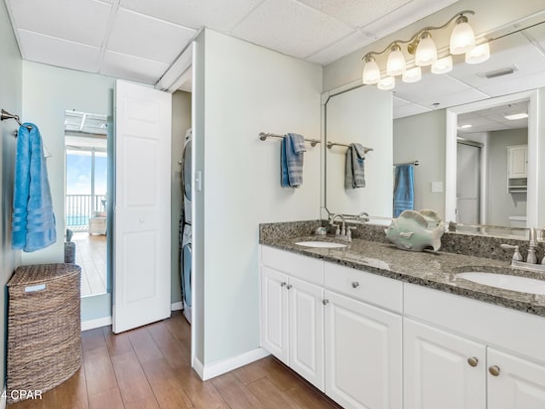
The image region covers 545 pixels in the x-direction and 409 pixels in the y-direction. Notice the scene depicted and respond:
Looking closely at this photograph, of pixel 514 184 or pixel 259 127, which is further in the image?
pixel 259 127

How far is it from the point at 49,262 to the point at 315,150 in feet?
7.58

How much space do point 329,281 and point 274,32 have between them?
5.18 feet

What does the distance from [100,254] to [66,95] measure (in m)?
1.36

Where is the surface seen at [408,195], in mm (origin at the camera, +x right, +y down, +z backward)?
(886, -61, -1996)

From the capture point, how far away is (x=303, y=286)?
181 centimetres

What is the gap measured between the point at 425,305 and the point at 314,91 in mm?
1861

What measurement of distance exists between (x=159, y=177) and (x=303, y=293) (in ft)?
5.96

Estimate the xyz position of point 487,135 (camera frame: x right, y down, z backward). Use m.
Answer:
(1.14, -0.37, -1.60)

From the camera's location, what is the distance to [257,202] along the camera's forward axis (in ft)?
7.23

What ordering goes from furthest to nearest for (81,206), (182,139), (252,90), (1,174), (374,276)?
(182,139) > (81,206) > (252,90) > (1,174) > (374,276)

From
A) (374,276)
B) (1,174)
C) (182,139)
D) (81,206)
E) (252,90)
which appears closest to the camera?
(374,276)

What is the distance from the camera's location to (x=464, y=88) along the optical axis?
169 cm

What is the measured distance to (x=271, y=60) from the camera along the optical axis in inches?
89.2

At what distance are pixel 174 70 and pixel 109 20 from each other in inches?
26.6

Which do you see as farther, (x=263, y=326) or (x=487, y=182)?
(x=263, y=326)

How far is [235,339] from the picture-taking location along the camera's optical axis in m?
2.14

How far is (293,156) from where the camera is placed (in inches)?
87.2

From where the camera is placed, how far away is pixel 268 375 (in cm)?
204

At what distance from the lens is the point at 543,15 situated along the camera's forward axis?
1.36m

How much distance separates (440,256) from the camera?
5.22 ft

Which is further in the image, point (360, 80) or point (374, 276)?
point (360, 80)

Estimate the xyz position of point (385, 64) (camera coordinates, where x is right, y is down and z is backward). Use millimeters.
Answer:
(747, -924, -2022)
